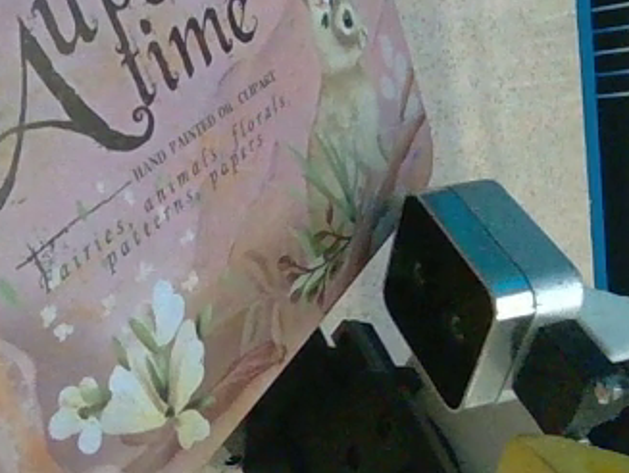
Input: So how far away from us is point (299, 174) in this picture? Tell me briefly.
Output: 17.0cm.
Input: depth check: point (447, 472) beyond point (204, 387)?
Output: yes
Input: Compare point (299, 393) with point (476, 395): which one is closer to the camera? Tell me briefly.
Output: Going with point (476, 395).
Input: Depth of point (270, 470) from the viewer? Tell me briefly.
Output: 23.8cm or so.
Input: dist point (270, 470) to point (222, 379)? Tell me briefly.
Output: Approximately 9.7cm.
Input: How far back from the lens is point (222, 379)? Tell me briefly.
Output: Roughly 15.2cm from the viewpoint.
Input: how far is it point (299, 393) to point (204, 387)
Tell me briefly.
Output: roughly 9.2cm
